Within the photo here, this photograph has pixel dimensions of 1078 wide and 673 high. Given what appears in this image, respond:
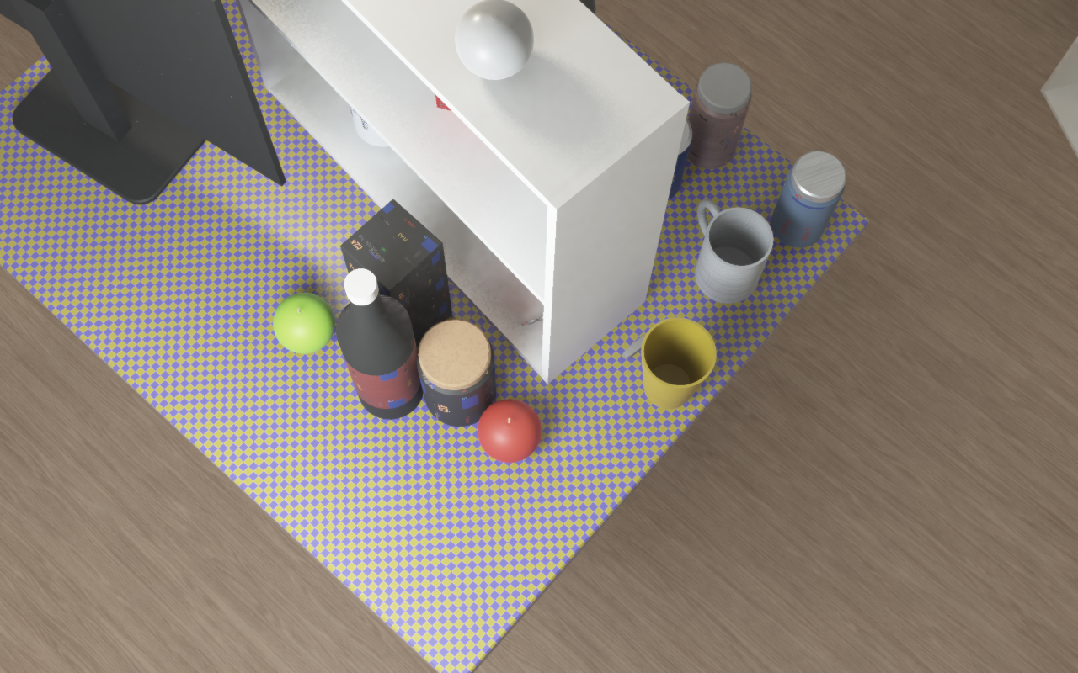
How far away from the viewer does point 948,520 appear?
7.269 ft

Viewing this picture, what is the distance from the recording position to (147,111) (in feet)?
5.300

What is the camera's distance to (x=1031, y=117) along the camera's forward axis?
2.497 m

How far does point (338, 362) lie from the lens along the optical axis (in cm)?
151.1

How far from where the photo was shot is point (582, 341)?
4.836 feet

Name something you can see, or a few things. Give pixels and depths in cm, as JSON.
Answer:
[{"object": "bottle", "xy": [379, 348], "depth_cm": 130.0}, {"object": "box", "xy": [403, 265], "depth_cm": 134.0}]

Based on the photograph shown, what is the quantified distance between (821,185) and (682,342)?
0.231 m

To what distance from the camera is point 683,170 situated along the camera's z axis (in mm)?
1543

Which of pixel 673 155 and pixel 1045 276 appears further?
pixel 1045 276

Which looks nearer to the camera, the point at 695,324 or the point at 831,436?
the point at 695,324

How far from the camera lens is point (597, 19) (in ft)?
3.792

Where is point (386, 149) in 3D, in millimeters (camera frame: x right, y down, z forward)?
(-185, -228, 1599)

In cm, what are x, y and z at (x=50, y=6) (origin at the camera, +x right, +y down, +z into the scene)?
(-50.2, -34.0, 135.3)

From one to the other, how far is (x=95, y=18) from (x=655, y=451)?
754 millimetres

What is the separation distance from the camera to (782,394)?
2292mm

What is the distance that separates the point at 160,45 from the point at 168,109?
16.8 cm

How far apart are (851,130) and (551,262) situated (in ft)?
4.754

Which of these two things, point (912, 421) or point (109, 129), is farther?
point (912, 421)
